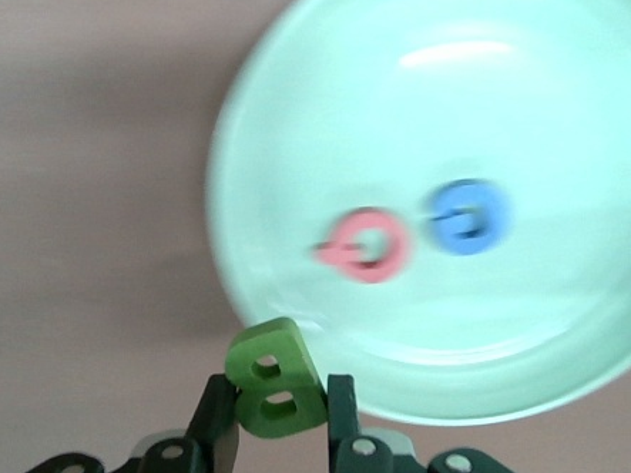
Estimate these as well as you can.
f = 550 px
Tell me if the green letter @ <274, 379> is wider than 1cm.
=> yes
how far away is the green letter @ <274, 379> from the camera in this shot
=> 14.8cm
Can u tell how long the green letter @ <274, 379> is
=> 3.2cm
